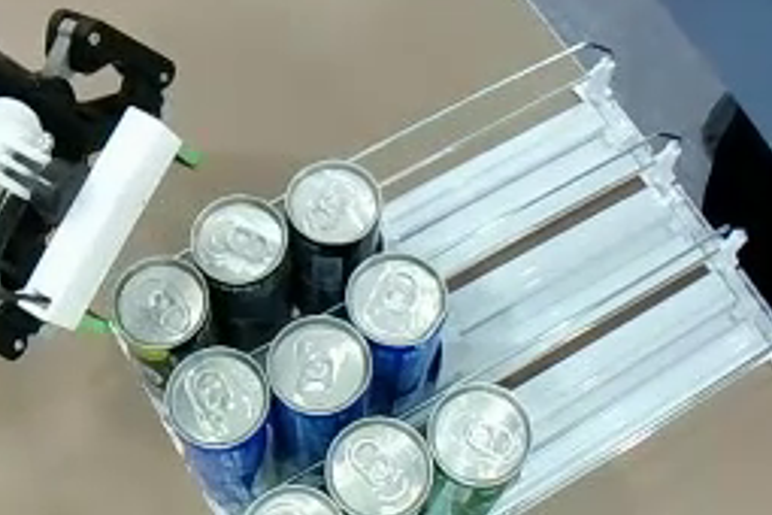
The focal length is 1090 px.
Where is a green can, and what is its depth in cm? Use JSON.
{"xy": [482, 434], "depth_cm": 52.3}
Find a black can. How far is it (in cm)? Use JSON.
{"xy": [334, 201], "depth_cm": 57.9}
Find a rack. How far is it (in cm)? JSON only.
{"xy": [603, 301], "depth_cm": 69.4}
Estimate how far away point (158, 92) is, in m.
0.464
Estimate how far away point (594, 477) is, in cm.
66.3
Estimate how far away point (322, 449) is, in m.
0.580
